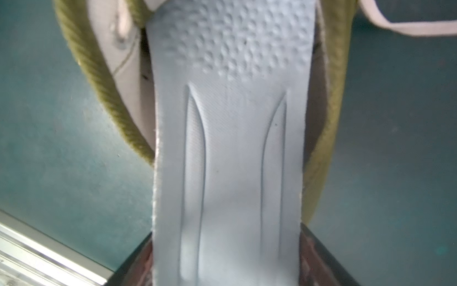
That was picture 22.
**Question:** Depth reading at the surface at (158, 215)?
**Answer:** Roughly 7 cm.

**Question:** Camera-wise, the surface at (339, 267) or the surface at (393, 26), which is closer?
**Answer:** The surface at (339, 267).

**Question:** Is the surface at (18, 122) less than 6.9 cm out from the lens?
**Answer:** No.

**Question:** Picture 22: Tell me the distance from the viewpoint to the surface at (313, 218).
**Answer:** Roughly 17 cm.

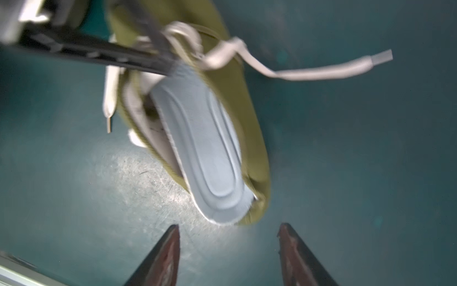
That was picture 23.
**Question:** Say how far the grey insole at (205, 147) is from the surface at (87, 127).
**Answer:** Roughly 16 cm.

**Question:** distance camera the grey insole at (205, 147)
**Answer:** Roughly 17 cm.

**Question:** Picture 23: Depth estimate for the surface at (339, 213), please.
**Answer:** Roughly 23 cm.

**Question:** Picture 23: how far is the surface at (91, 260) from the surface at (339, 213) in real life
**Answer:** Roughly 31 cm.

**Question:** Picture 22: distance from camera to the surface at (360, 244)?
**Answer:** Roughly 18 cm.

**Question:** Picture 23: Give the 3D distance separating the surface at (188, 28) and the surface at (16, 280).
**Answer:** Roughly 36 cm.

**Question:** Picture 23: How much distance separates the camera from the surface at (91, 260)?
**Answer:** Roughly 24 cm.

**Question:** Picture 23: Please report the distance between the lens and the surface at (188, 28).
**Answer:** Roughly 13 cm.

